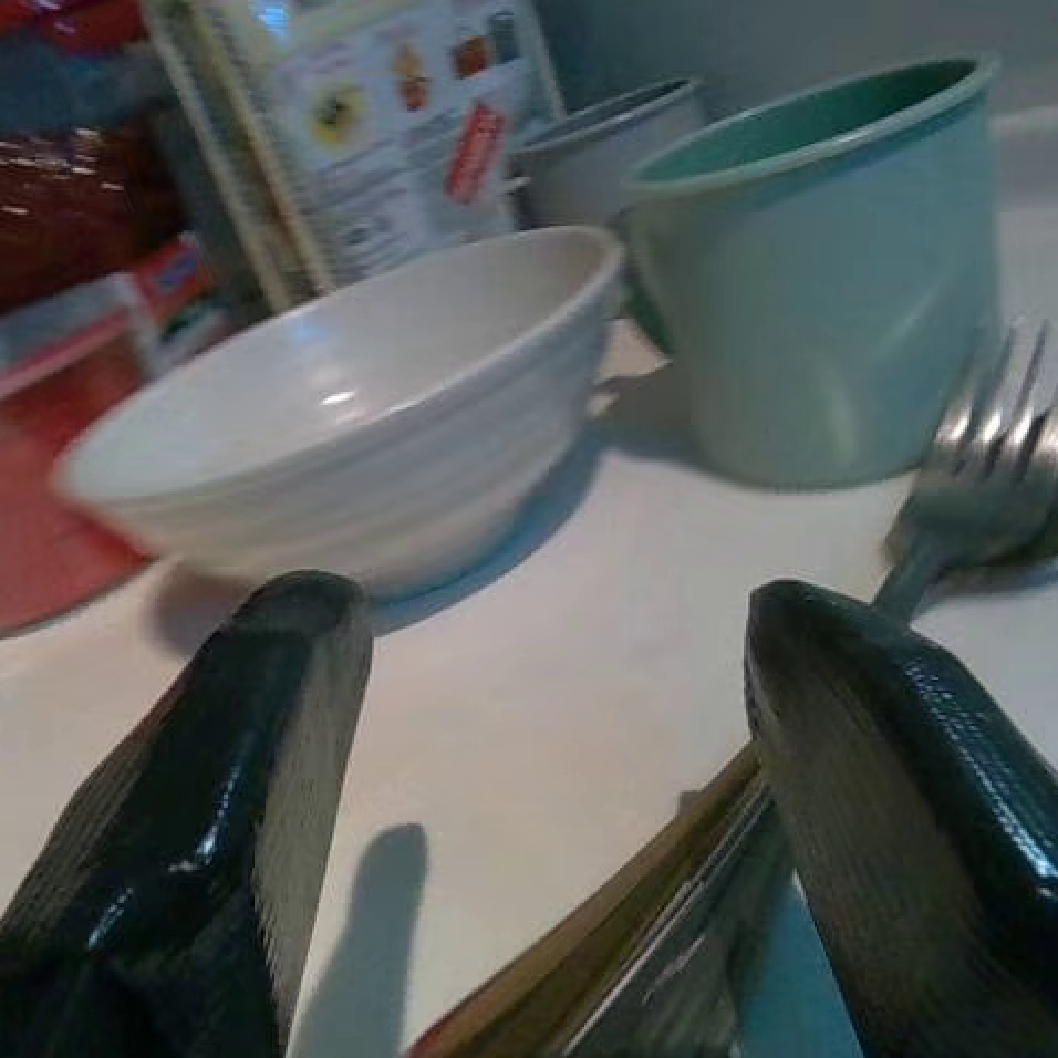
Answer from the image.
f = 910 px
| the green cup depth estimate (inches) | 7.7 |
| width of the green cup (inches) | 3.3 |
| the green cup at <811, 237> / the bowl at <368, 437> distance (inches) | 4.1 |
